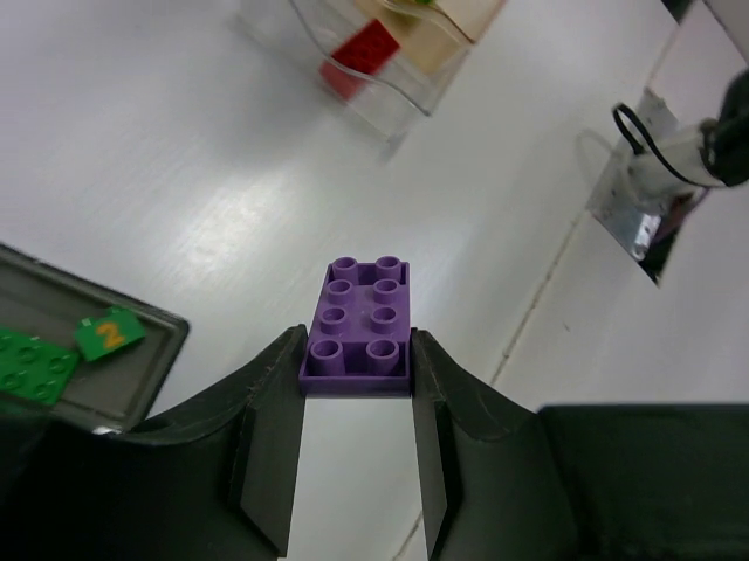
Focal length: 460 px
Would taping a card over the right half of the image leave the small green brick @ (105, 336) mostly uncovered?
yes

If the camera had to face away from the small green brick @ (105, 336), which way would it rotate, right or left?
right

